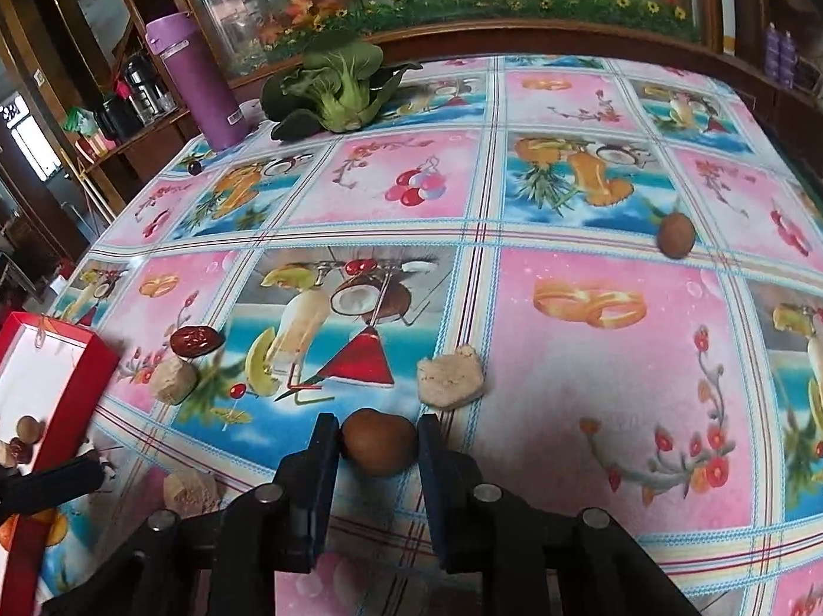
### With the gripper opened to 1cm, will the pale chunk fit between the fingers? (yes/no)
No

### Which one's further back, the brown round fruit or the red date?
The red date

### Using depth, how far is the tablecloth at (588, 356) from the red date at (196, 340)? Report lengths in centimetres.
18.9cm

